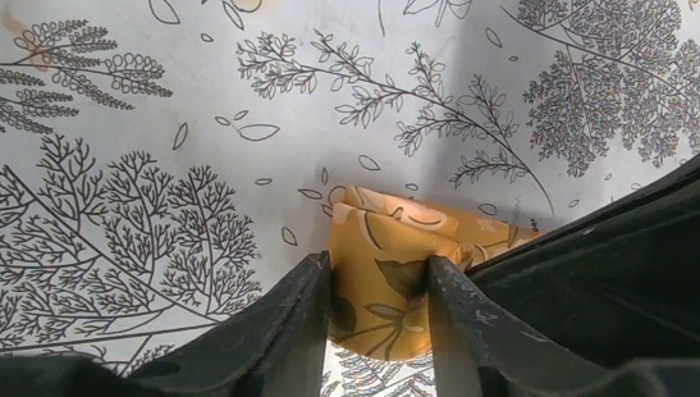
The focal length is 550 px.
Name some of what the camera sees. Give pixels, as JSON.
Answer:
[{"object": "tie", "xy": [383, 314]}]

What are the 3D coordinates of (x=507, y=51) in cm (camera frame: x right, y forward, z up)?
(5.5, 18.8, 5.1)

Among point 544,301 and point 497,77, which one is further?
point 497,77

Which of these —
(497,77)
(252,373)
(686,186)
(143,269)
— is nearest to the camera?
(252,373)

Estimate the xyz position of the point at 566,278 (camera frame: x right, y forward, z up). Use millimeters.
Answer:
(56, 139, -21)

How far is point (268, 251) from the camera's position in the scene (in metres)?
0.162

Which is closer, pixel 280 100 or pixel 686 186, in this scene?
pixel 686 186

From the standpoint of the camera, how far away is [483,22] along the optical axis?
0.595 feet

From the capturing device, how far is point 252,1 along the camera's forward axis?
0.149 metres

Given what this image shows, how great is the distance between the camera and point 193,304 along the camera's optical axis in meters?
0.155

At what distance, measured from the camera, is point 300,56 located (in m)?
0.157

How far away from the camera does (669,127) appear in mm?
232

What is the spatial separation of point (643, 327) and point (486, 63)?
98mm

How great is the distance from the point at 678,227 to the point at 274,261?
4.23 inches

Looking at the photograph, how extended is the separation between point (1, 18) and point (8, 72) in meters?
0.012

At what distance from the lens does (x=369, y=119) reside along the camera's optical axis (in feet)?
0.555

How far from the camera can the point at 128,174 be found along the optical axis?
143mm

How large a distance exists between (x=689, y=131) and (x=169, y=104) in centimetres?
22.1
